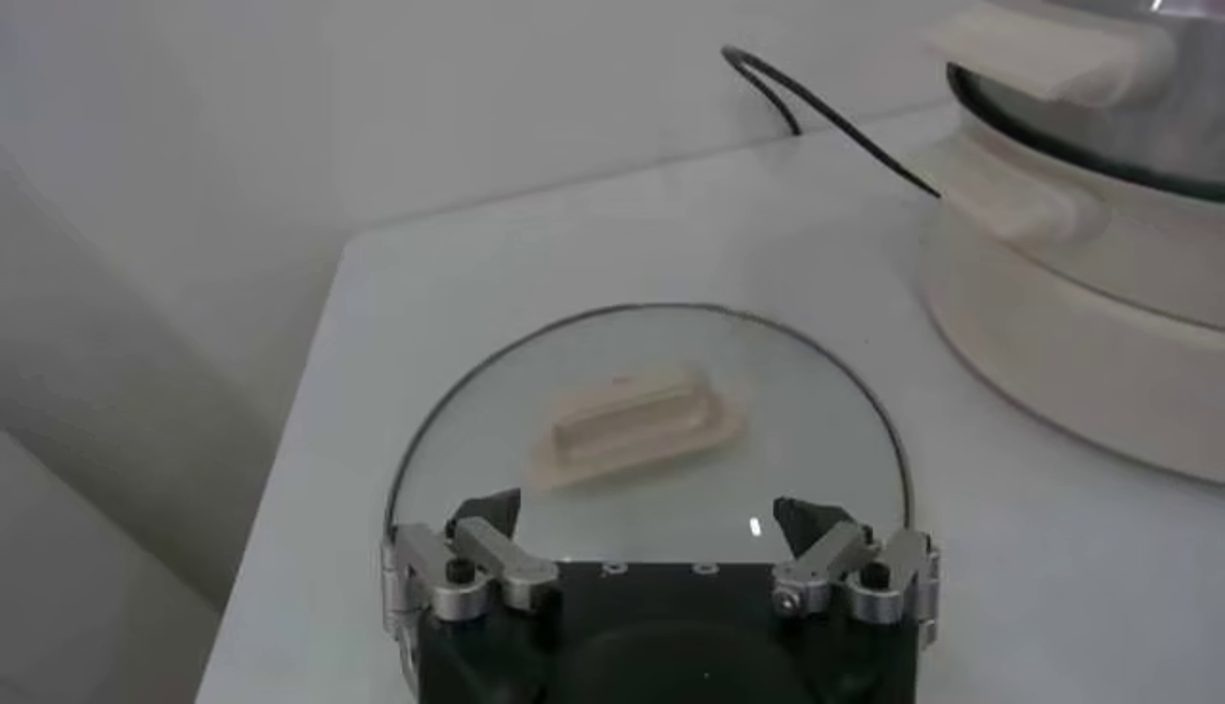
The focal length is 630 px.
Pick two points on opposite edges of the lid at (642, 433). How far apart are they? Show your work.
Actual span ~ 27.2 cm
Opposite edges: (423, 433), (894, 433)
Span in the image = 894 - 423 = 471 px
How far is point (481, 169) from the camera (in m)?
0.585
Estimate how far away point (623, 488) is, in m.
0.331
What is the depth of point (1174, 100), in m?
0.220
